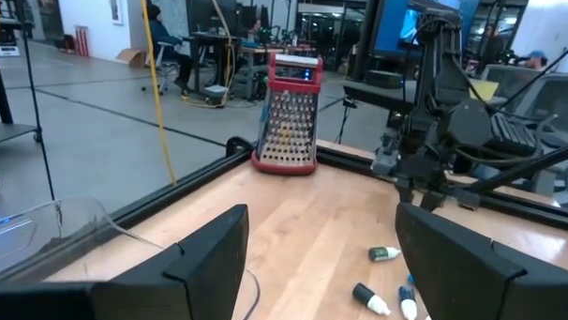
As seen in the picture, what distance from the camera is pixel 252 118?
4081 mm

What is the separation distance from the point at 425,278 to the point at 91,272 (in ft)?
1.37

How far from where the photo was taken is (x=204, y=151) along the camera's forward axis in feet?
9.68

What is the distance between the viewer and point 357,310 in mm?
364

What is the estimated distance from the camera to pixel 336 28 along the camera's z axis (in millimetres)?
5024

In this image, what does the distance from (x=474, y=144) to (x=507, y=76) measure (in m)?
2.51

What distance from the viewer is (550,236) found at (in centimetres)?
56.4

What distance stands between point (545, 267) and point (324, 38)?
18.047ft

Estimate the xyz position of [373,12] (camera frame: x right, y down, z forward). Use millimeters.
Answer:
(311, -511, 1042)

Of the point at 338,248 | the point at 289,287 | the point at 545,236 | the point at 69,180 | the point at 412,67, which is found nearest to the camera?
the point at 289,287

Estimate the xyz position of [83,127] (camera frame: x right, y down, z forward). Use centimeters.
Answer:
(-207.7, -34.1, 319.2)

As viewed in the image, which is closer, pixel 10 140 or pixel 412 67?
pixel 412 67

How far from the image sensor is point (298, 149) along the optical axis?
67.4 cm

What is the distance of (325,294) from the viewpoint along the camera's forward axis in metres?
0.38

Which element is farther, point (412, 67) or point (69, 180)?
point (69, 180)

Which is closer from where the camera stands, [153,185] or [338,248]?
[338,248]

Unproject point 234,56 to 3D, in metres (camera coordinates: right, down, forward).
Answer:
(-0.746, -1.567, 4.637)

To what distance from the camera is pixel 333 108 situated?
14.021ft

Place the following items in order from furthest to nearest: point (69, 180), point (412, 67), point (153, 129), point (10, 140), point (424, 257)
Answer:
point (153, 129)
point (10, 140)
point (69, 180)
point (412, 67)
point (424, 257)

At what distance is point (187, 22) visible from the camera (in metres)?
4.35

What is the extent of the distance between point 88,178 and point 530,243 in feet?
8.32

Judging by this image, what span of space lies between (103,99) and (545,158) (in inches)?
187.38

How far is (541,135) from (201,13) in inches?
174.55
